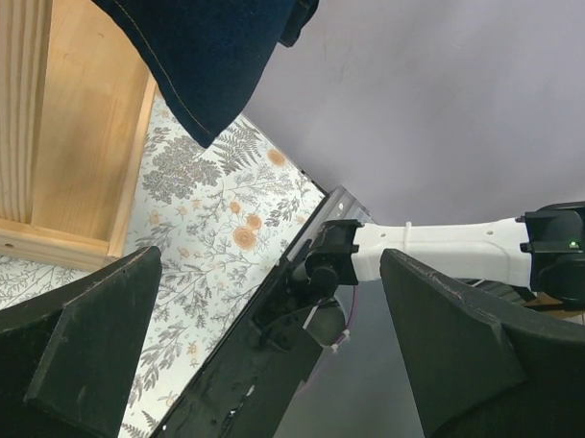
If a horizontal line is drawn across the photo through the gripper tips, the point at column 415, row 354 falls below it.
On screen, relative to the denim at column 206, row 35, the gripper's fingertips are lower.
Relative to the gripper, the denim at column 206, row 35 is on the left.
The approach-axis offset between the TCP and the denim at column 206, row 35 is 17 centimetres.
